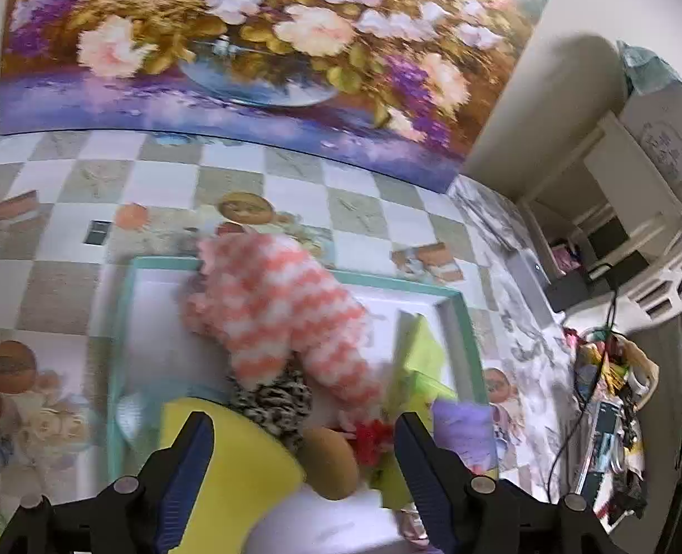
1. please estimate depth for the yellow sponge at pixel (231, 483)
5.1 in from the camera.
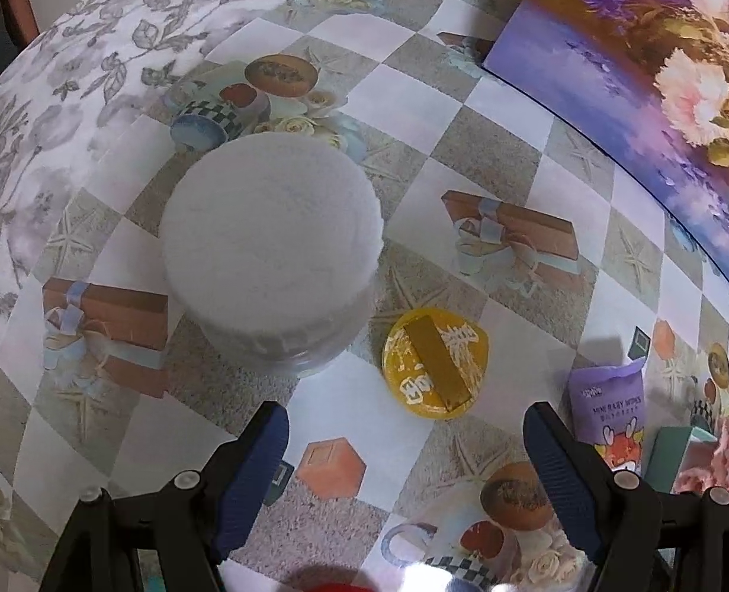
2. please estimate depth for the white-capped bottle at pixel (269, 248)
2.8 in from the camera.
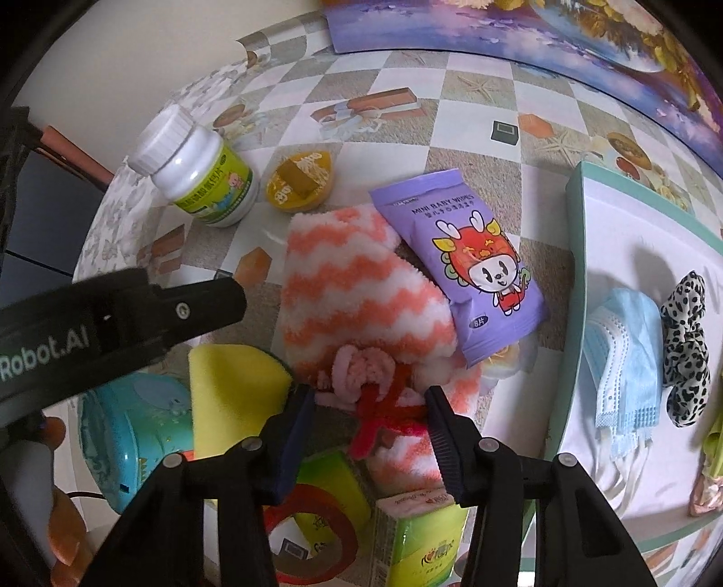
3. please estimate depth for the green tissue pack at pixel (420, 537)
3.5 in from the camera.
